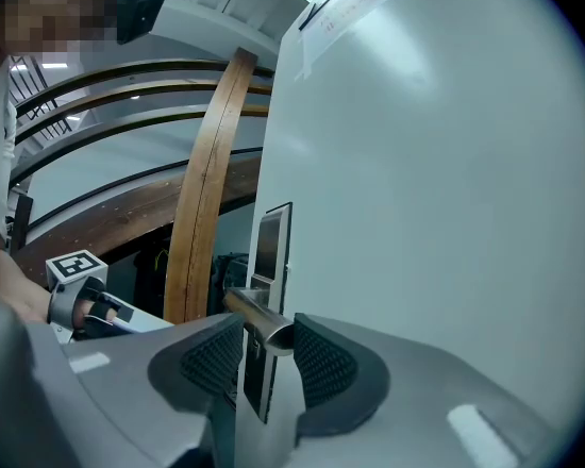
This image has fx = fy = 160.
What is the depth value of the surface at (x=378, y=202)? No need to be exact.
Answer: Maybe 12 cm.
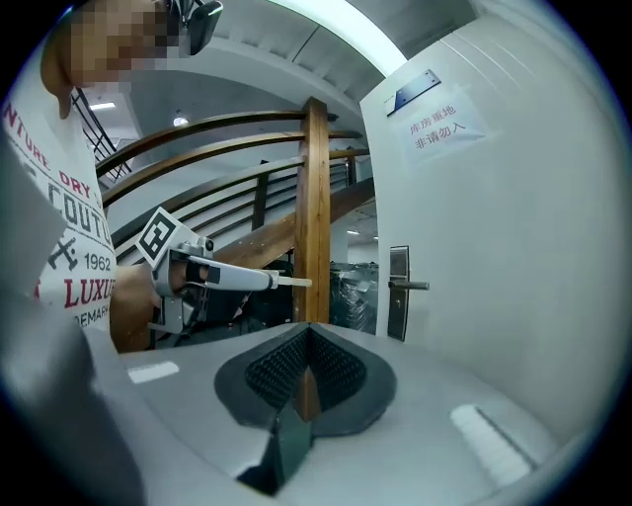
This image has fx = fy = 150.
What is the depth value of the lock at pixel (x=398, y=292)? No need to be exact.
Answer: Maybe 48 cm.
